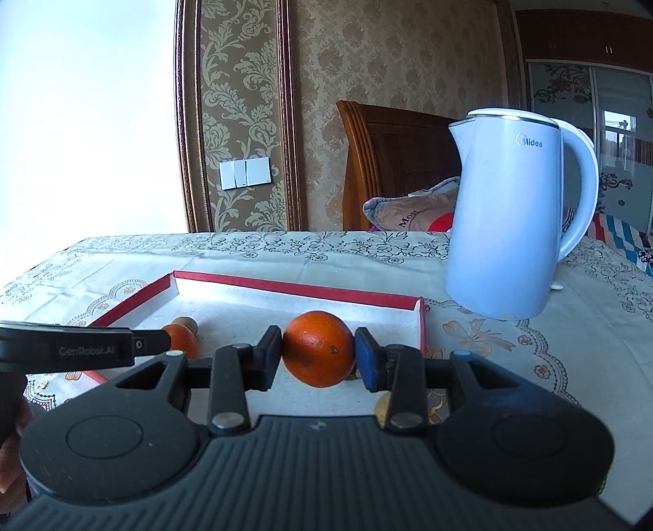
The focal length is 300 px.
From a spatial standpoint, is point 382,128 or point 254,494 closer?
point 254,494

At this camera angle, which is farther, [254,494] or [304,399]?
[304,399]

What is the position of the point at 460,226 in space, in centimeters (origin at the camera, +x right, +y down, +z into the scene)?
(17.0, -3.9, 33.3)

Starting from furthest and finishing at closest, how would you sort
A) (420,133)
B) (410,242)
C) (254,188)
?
(420,133) → (254,188) → (410,242)

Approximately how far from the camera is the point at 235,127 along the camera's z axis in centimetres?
89.6

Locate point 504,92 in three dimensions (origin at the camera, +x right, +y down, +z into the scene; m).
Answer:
(1.602, -1.412, 1.946)

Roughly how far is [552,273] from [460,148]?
190 millimetres

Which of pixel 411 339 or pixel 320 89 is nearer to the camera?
pixel 411 339

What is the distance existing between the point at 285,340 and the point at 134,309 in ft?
0.904

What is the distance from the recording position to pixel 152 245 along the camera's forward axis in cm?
60.1

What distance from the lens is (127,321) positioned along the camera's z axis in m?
0.302

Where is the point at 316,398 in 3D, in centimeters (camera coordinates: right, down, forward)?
(-0.1, 10.9, 22.1)

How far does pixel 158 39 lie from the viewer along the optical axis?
671 mm

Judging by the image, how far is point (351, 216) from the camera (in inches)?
48.78

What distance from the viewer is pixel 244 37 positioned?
2.644 ft

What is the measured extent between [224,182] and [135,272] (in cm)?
53.7

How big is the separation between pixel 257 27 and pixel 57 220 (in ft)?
3.056

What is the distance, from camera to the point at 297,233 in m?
0.616

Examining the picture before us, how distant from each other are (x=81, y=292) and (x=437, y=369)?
53.5 cm

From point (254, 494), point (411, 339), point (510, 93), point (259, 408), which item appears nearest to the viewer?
point (254, 494)

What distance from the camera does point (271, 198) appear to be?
104.5cm

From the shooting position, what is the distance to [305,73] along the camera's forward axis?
3.354 feet

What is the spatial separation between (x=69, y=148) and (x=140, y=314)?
2.530 ft
